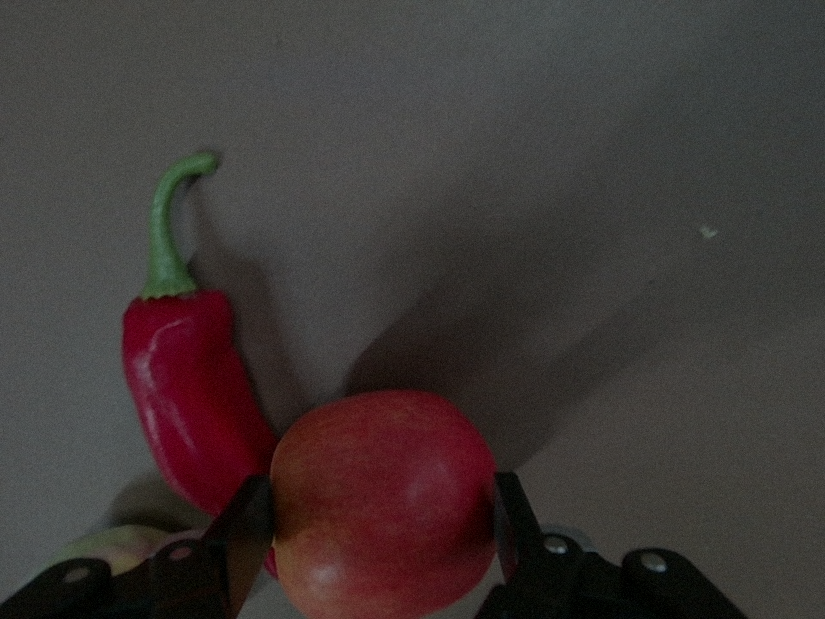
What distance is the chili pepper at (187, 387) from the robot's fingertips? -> The fingertips are 2.9 inches from the chili pepper at (187, 387).
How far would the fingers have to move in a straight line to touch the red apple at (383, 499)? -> The fingertips are 1.1 inches from the red apple at (383, 499).
